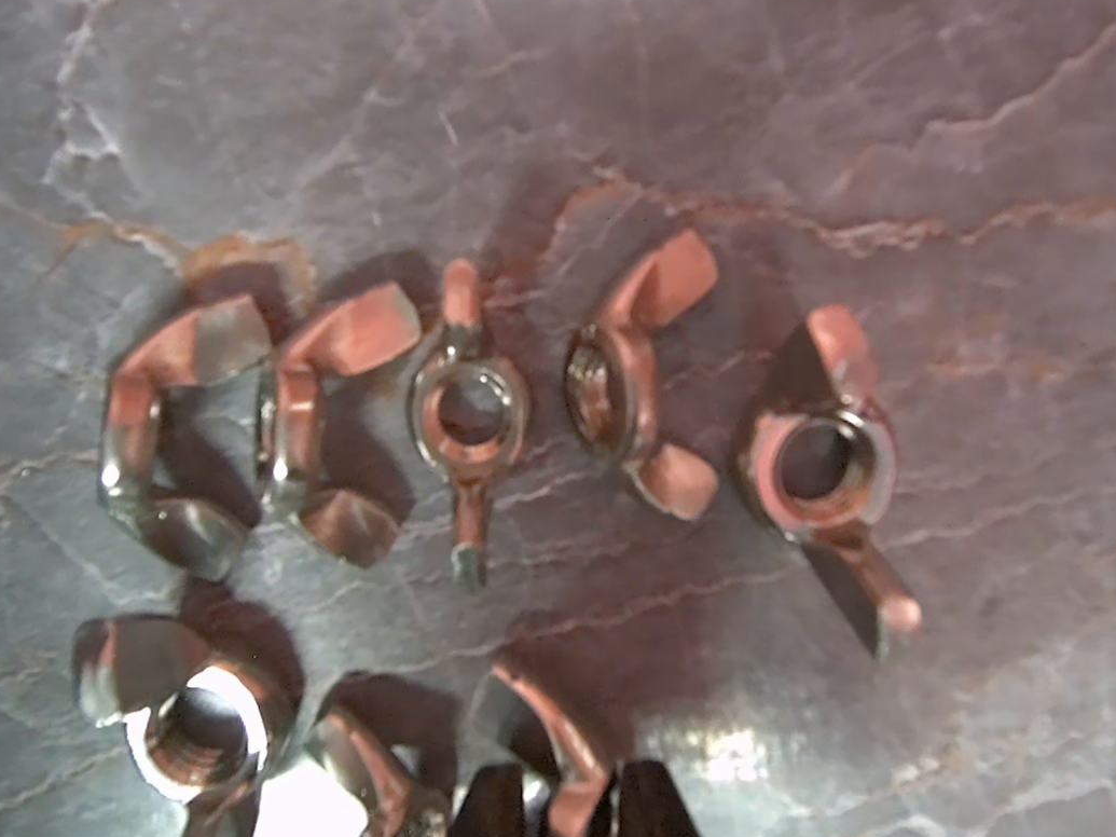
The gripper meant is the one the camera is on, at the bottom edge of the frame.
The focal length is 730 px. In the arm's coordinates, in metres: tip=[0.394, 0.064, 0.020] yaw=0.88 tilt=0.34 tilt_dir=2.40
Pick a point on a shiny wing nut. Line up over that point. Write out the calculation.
Shiny wing nut: pixel (843, 512)
Spot straight below the gripper: (565, 812)
Offset right in the picture ≈ 0.035 m
Offset up in the picture ≈ 0.037 m
Picture right, in the arm's axes = (cos(yaw), sin(yaw)) = (cos(0.88), sin(0.88)) = (0.637, 0.771)
Picture up, in the arm's axes = (-sin(yaw), cos(yaw)) = (-0.771, 0.637)
Move = offset right × picture right + offset up × picture up = 0.035 × (0.637, 0.771) + 0.037 × (-0.771, 0.637) = (-0.006, 0.051) m
New position = tip + move = (0.394, 0.064) + (-0.006, 0.051) = (0.388, 0.115) m
Length of the move = √((-0.006)² + 0.051²) = 0.051 m
Lined up to begin with (within 0.02 m)? 0.051 ≥ 0.02, so no
